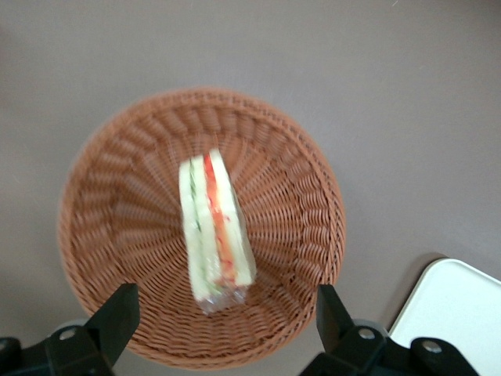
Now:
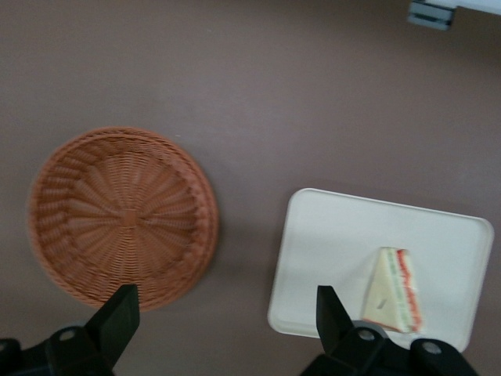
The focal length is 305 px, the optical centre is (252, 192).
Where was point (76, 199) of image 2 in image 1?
[137, 177]
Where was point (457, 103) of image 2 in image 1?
out of view
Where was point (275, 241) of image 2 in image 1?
[385, 316]
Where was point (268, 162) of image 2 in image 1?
[412, 207]
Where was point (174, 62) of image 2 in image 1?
[334, 31]
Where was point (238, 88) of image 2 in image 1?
[407, 95]
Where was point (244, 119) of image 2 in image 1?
[401, 139]
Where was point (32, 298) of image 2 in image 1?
[29, 294]
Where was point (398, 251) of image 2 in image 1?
out of view
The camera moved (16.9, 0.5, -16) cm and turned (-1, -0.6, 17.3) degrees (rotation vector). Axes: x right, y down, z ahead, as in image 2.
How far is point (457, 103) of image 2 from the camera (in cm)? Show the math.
Same point in image 1: out of view, so can't triangulate
Depth by eye ≈ 53.3 cm
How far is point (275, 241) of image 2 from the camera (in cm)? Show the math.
Same point in image 1: (385, 316)
Lens distortion: small
With the camera's turn undone = (385, 316) rotated by (1, 0.6, -17.3) degrees = (418, 265)
Shift in x = 418 - 275 = 143 px
Pixels from centre = 418 - 252 = 166 px
Depth = (focal length × move right - pixels from centre × move ahead) / shift = (305 × 16.9 - 166 × (-16)) / 143 = (5154.5 - (-2656)) / 143 = 7810.5 / 143 = 54.6 cm
